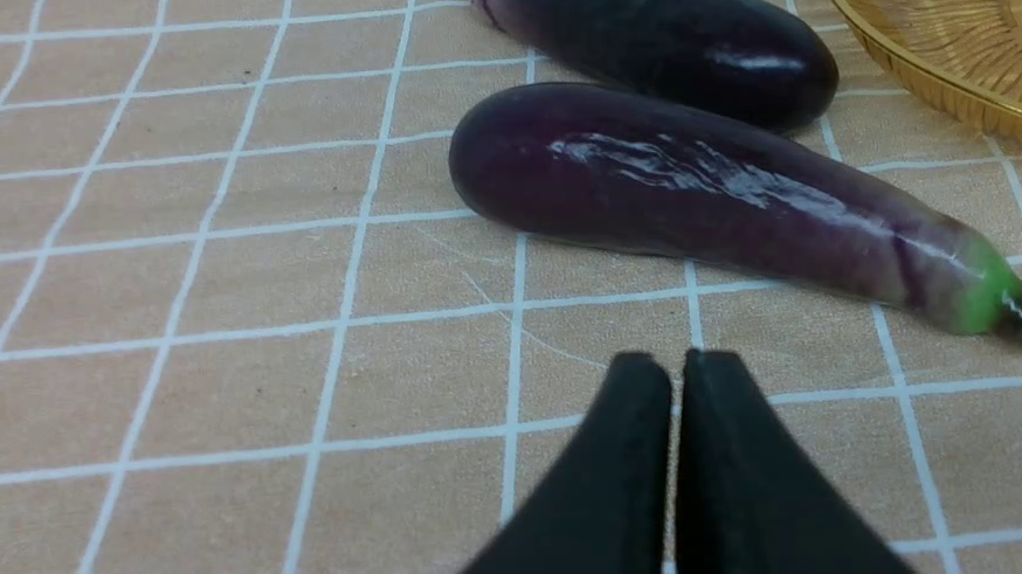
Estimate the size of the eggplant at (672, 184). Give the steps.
Physical span ~ 15.2 cm
Edges: (453, 133), (1007, 263)
Apparent span = sqrt((1007 - 453)**2 + (263 - 133)**2) = 569 px
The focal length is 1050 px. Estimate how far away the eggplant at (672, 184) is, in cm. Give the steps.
Distance = focal length * physical span / apparent span = 1050 * 15.2 / 569 = 28.0 cm
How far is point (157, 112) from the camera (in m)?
0.368
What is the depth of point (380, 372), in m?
0.279
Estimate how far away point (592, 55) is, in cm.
34.0
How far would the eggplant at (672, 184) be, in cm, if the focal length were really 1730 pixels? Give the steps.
Distance = focal length * physical span / apparent span = 1730 * 15.2 / 569 = 46.2 cm
